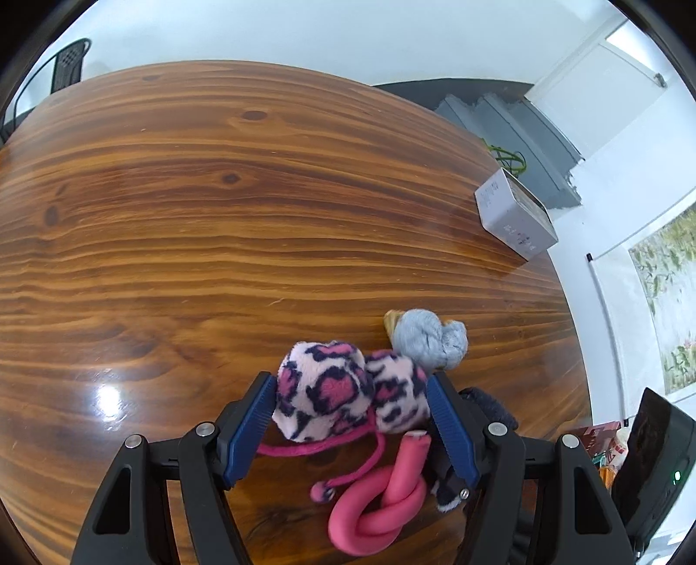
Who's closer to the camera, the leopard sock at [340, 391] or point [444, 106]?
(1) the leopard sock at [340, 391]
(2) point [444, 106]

(1)

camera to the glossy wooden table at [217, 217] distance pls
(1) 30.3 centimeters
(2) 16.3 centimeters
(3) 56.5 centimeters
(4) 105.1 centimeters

(2)

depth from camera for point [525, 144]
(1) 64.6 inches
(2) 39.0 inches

(2)

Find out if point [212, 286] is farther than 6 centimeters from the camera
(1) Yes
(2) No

(1)

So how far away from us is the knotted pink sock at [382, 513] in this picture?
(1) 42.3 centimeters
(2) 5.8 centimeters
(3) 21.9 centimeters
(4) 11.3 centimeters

(4)

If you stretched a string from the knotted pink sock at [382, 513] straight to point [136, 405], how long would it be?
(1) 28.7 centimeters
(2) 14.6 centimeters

(2)

